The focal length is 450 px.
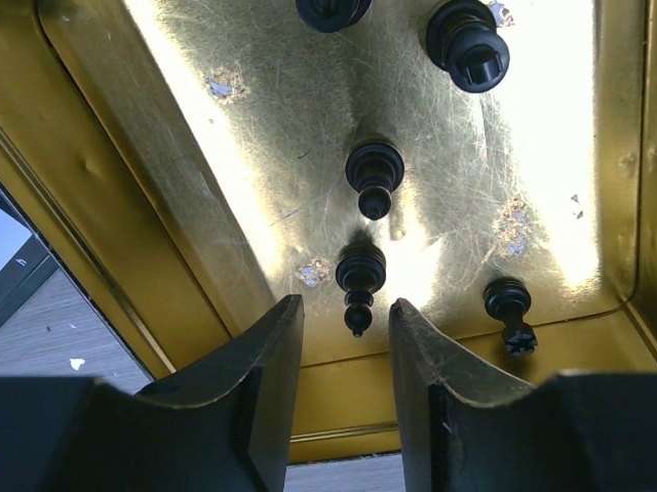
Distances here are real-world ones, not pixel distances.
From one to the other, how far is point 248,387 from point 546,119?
120 mm

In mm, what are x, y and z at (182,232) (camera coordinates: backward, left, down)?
(-175, 56, -5)

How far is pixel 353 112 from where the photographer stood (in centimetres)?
14.2

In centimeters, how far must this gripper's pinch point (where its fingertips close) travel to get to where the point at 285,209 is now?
4.2

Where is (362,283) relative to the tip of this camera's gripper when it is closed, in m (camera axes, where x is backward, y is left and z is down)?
(-0.015, -0.008, -0.006)

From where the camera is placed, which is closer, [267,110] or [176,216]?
[267,110]

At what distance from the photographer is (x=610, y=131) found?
135 millimetres

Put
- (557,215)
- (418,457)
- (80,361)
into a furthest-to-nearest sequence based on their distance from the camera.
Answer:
(80,361) > (557,215) > (418,457)

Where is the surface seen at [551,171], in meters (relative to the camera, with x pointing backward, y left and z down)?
(-0.144, -0.075, -0.025)

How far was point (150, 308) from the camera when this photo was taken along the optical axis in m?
0.15

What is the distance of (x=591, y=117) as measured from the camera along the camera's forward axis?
133mm

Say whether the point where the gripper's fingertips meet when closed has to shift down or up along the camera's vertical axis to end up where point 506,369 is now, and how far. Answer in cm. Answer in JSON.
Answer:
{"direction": "down", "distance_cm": 2.9}

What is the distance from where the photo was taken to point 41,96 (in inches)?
5.16

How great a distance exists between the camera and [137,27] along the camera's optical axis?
13.5 cm

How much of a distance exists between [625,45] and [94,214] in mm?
164

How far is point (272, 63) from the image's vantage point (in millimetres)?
137

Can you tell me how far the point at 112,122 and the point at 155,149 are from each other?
0.62 inches

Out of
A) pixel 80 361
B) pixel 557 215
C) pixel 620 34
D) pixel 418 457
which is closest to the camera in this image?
pixel 418 457

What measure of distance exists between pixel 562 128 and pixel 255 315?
0.14 meters

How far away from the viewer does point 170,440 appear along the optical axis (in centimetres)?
4.9

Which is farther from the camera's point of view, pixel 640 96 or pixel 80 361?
pixel 80 361

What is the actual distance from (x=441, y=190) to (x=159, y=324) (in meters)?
0.11

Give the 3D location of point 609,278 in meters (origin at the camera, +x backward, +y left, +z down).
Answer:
(-0.164, -0.108, 0.012)

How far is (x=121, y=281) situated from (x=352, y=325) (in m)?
0.07

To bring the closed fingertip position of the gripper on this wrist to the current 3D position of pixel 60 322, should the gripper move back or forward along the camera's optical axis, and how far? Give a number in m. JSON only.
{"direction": "forward", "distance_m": 0.068}

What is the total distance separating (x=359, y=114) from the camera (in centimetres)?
14.2

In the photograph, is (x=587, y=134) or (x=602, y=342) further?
(x=602, y=342)
